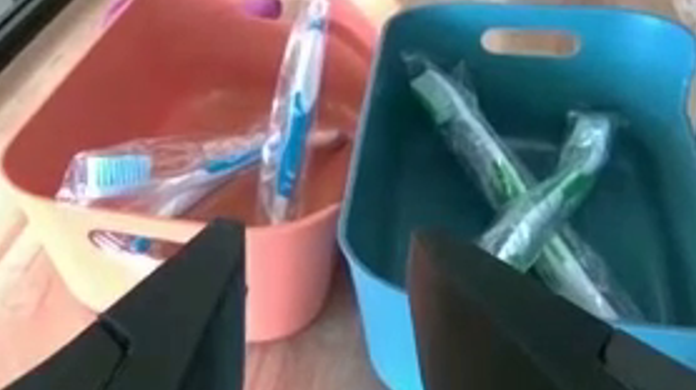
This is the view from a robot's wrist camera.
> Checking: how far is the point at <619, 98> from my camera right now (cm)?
43.1
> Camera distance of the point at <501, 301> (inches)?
3.3
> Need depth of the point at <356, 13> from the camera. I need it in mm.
441
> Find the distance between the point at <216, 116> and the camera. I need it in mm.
470
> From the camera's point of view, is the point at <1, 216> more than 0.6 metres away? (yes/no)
no
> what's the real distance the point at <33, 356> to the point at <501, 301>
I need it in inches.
12.2
